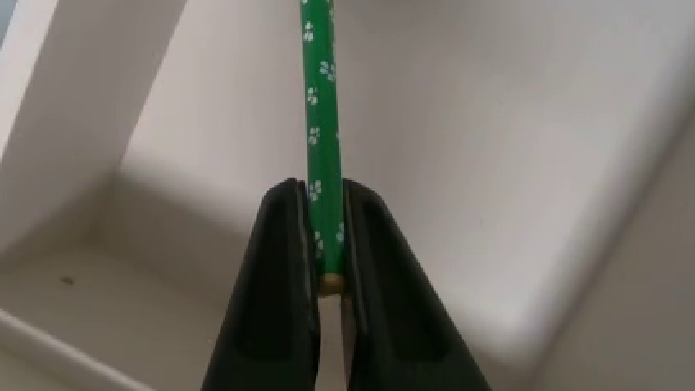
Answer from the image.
Query: How far away does pixel (10, 76) sit from the point where this was shot in cm?
Result: 22.2
Query: Camera distance of pixel (194, 134) in cm?
Result: 36.3
Query: How far is pixel (518, 210) from me, looking through this camera in cm?
Result: 36.4
Query: Depth of pixel (56, 364) from the viewer in cm?
Result: 24.5
Query: How far is pixel (445, 105) from where the picture was taken in cm?
Result: 35.7
Query: How far is pixel (363, 85) from me, looking through this camera in cm?
Result: 35.6
